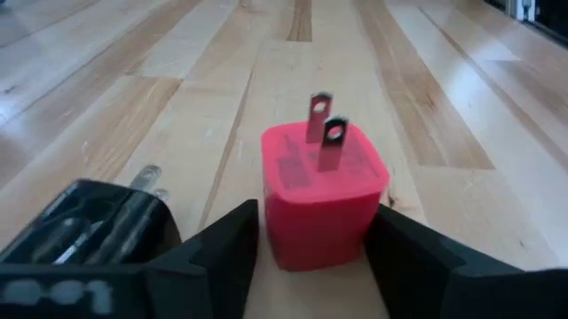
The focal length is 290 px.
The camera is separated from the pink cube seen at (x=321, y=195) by 0.07 m.
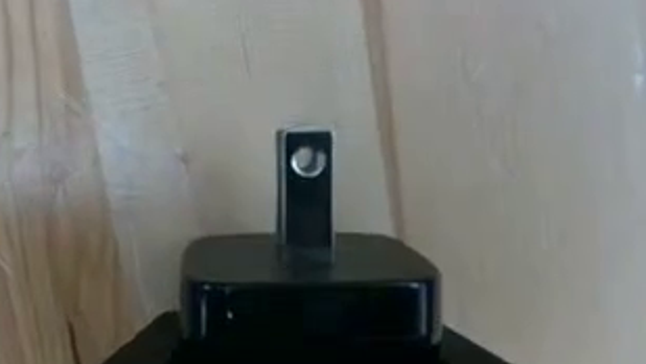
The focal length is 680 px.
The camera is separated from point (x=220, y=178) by 0.10 m.
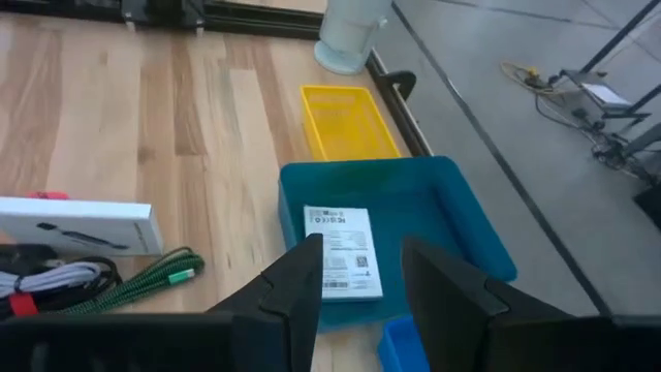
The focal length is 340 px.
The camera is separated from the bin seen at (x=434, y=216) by 0.49 m.
